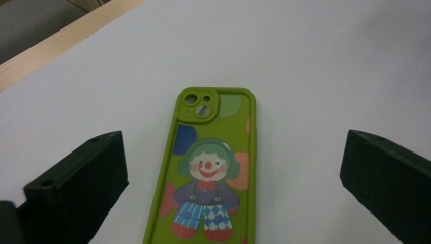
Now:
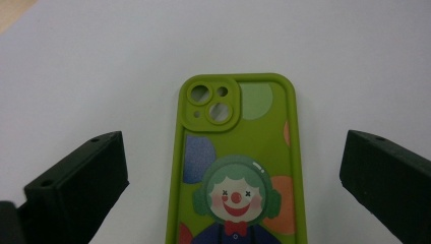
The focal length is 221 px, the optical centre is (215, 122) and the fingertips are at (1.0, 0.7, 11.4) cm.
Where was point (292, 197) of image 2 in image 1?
[248, 166]
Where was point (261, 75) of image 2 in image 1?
[234, 89]
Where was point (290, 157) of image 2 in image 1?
[249, 140]
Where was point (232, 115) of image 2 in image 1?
[211, 113]
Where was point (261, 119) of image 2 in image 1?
[231, 116]
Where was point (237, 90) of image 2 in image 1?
[217, 98]
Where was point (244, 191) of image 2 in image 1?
[215, 161]
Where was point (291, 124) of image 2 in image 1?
[251, 120]
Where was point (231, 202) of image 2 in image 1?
[205, 168]
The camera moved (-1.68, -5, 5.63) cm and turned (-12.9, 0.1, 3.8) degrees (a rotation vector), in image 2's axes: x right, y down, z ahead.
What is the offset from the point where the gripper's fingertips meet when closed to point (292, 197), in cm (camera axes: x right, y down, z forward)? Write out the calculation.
Same point in image 1: (248, 166)
Lens distortion: small
Without the rotation = (248, 166) rotated by (12.9, -0.1, -3.8) degrees = (248, 113)
Parallax in y = 113 - 197 = -84 px
Pixels from centre = 113 - 122 = -9 px
Depth = (focal length * move down - pixels from centre * move ahead) / parallax = (221 * (-5) - (-9) * 5.63) / (-84) = (-1105 - (-50.67)) / (-84) = -1054.33 / (-84) = 12.6 cm
Right of the camera = (x - centre x) * depth / focal length = (292 - 215) * 12.6 / 221 = 4.4 cm
Down from the camera = (y - centre y) * depth / focal length = (197 - 122) * 12.6 / 221 = 4.3 cm
Offset = (right, down, depth) - fingertips = (4.4, 4.3, 12.6) - (1.0, 0.7, 11.4) = (3.4, 3.6, 1.2) cm
Is that point where the fingertips would close? no
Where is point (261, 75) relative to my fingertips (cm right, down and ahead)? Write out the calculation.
Same point in image 1: (234, 89)
Lens distortion: small
Without the rotation = (234, 89) rotated by (12.9, -0.1, -3.8) degrees = (231, 34)
Parallax in y = 34 - 75 = -41 px
Pixels from centre = 34 - 122 = -88 px
Depth = (focal length * move down - pixels from centre * move ahead) / parallax = (221 * (-5) - (-88) * 5.63) / (-41) = (-1105 - (-495.44)) / (-41) = -609.56 / (-41) = 14.9 cm
Right of the camera = (x - centre x) * depth / focal length = (261 - 215) * 14.9 / 221 = 3.1 cm
Down from the camera = (y - centre y) * depth / focal length = (75 - 122) * 14.9 / 221 = -3.2 cm
Offset = (right, down, depth) - fingertips = (3.1, -3.2, 14.9) - (1.0, 0.7, 11.4) = (2.1, -3.9, 3.5) cm
Is that point where the fingertips would close? no
